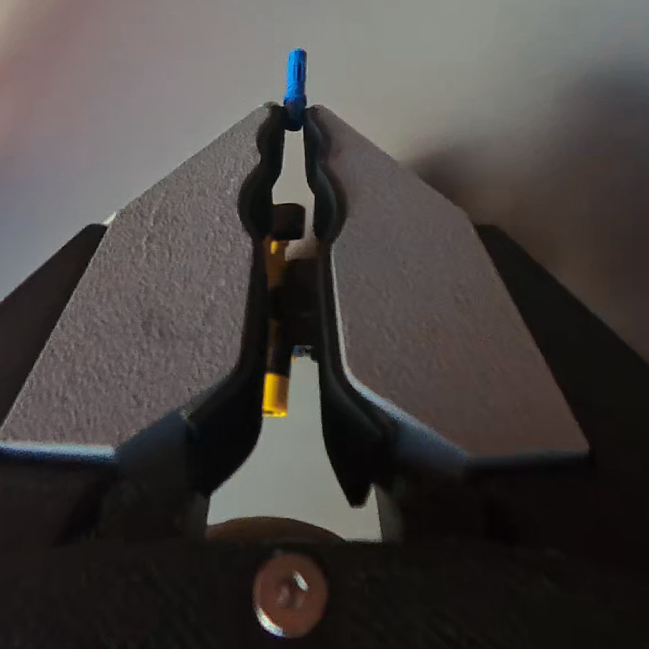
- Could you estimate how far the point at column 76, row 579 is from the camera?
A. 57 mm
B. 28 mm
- A
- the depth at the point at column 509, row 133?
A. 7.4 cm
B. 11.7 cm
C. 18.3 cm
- C
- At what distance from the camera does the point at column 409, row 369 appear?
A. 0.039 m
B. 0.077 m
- B
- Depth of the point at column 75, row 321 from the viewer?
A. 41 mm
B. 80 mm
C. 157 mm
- B
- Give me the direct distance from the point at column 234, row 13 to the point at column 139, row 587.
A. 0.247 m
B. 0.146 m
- A
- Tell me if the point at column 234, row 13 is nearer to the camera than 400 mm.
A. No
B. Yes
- B
